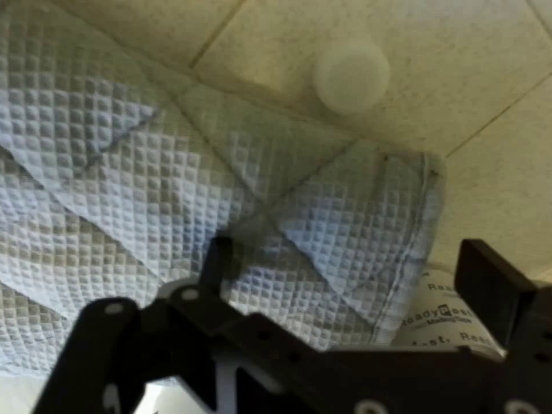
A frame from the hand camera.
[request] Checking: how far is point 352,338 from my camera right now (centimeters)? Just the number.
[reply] 17.6
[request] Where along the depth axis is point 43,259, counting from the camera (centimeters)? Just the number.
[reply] 14.9
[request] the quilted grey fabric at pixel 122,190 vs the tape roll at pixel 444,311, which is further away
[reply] tape roll
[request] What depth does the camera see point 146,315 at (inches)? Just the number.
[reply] 4.4
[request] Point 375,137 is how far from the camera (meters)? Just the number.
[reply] 0.182
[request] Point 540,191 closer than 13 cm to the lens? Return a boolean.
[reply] False
